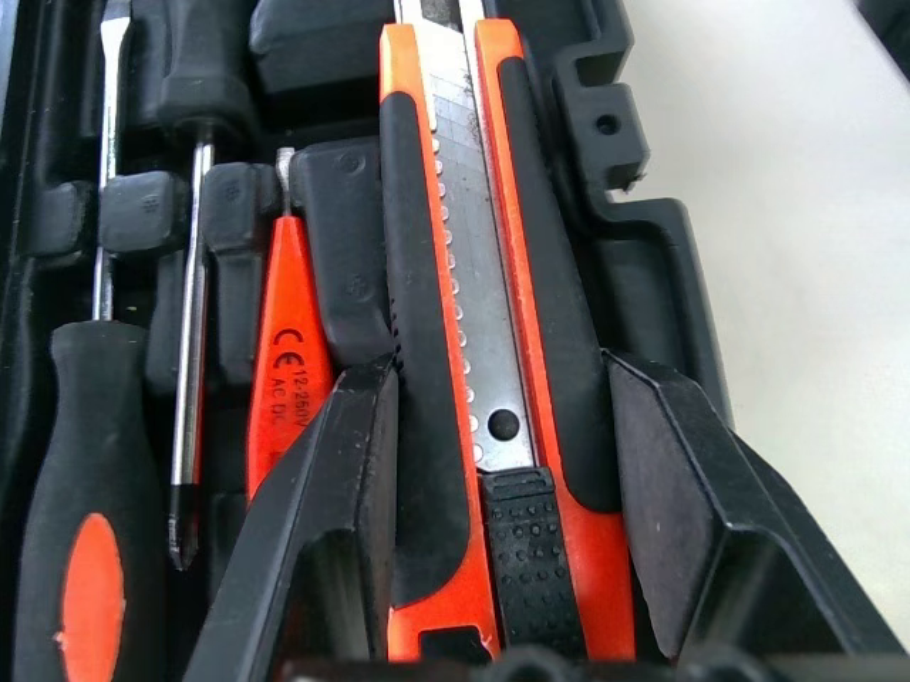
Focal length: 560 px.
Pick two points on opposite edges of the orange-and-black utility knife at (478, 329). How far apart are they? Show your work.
Real size ≈ 3.7 cm
Opposite edges: (392, 331), (593, 328)
Size in the image = √((593 − 392)² + (331 − 328)²) = 201 px
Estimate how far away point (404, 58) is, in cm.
11.7
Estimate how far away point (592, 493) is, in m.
0.096
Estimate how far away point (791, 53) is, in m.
0.131
